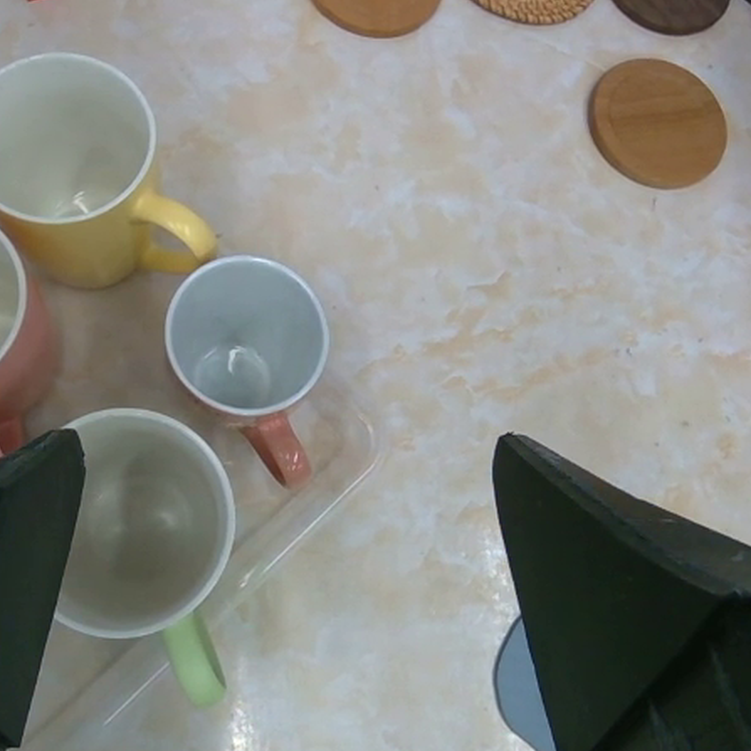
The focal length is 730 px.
Q1. Which side edge of the image is the yellow cup close to, left or right?
A1. Left.

Q2. If the photo is rotated 180 degrees, on which side of the yellow cup does the pink handle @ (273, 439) appear, right or left?
A2. Left.

Q3. If a hook dragged the round tan wooden coaster @ (654, 108) horizontally until it lined up with the picture's centre, would it move right or left?
A3. Left.

